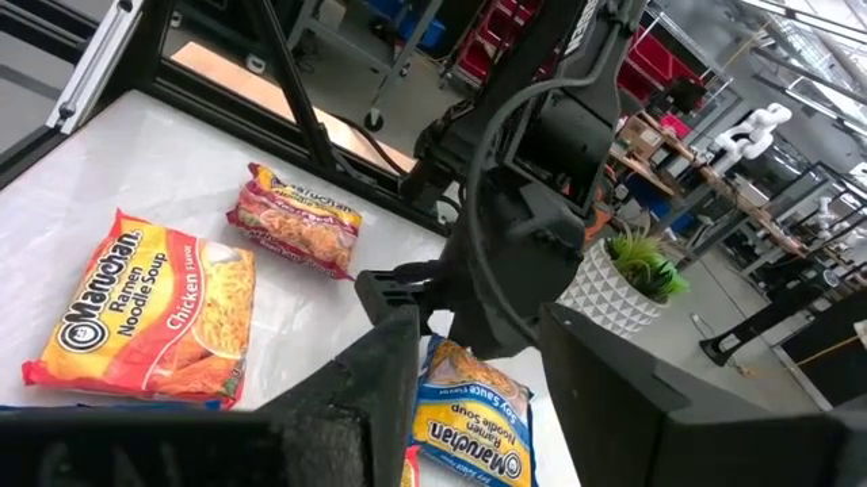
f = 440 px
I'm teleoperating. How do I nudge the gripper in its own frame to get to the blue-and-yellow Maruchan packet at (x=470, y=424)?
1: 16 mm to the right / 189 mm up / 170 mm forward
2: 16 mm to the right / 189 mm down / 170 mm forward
2
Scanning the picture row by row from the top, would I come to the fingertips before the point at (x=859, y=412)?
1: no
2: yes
2
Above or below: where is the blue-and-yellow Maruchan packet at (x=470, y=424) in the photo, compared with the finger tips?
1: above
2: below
2
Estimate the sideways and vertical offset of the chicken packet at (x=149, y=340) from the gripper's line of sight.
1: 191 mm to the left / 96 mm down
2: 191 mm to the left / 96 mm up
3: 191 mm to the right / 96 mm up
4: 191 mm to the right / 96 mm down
1
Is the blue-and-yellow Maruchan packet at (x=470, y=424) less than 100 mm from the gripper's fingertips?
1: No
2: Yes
1
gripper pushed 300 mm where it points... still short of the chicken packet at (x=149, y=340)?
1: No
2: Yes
1
